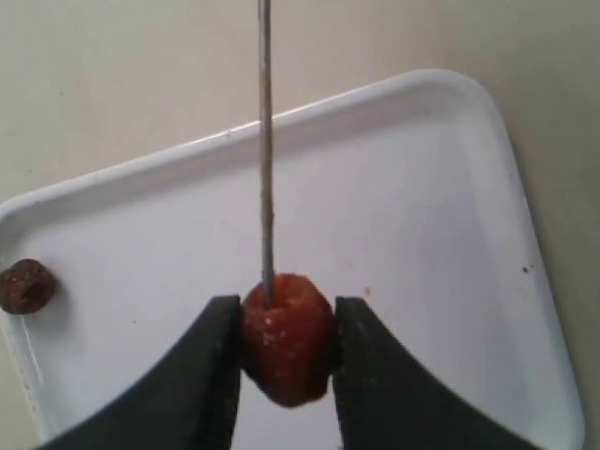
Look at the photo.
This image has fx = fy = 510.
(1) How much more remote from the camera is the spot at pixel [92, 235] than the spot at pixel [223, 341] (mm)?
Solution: 163
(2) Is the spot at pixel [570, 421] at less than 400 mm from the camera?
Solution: Yep.
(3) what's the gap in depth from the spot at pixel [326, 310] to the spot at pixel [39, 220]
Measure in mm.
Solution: 146
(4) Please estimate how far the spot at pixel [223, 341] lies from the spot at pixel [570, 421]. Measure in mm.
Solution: 207
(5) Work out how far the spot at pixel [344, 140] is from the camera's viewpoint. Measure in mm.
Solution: 231
